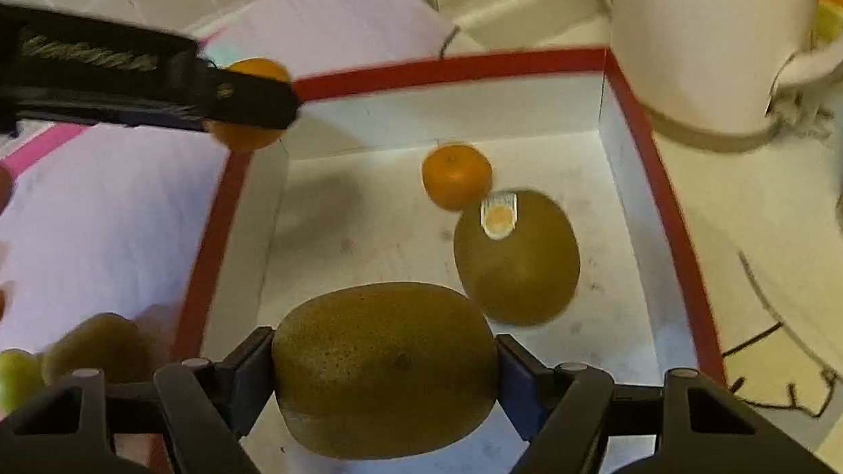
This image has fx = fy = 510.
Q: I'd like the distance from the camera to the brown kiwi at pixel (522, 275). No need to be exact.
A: It's about 8 inches away.
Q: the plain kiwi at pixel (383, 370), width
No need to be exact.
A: About 2 inches.
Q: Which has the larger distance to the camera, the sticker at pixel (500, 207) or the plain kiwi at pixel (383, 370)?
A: The sticker is farther.
